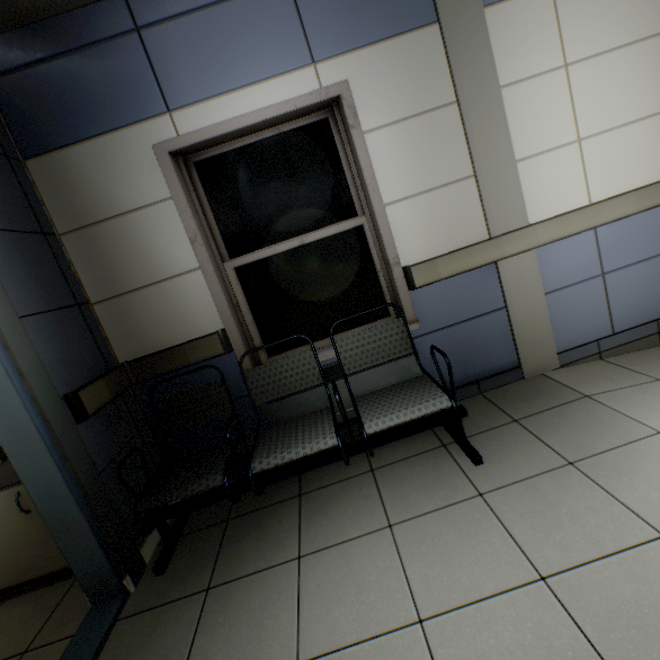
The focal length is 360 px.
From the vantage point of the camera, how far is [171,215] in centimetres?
245

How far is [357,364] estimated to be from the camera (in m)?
2.52

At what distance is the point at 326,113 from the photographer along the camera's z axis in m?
2.54

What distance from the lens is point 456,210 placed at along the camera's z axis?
2.59 meters

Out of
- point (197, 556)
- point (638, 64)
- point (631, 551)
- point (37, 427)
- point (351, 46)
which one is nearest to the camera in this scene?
point (631, 551)

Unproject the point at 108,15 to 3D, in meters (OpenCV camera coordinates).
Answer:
(-1.37, -1.96, 2.19)

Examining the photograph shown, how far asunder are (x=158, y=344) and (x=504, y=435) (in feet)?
8.00

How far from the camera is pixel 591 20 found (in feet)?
7.86

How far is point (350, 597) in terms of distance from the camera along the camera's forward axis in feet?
5.26

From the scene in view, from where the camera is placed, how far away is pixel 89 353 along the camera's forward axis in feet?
7.75

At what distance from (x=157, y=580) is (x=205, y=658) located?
2.28 feet

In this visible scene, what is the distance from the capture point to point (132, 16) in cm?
220

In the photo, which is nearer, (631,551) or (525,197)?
(631,551)

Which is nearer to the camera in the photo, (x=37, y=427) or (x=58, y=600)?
(x=37, y=427)

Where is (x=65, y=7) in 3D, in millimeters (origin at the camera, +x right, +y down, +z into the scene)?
(-1586, -1940, 2115)

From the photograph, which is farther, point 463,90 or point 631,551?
point 463,90

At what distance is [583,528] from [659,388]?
53.7 inches

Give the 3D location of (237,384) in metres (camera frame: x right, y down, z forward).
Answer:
(-0.70, 0.41, 2.73)

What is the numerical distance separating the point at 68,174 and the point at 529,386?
3.57 m

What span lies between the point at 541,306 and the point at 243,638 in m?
2.75

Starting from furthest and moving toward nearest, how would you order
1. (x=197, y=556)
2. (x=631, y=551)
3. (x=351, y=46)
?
(x=351, y=46) → (x=197, y=556) → (x=631, y=551)

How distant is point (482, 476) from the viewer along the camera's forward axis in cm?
202

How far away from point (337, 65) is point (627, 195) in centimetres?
226
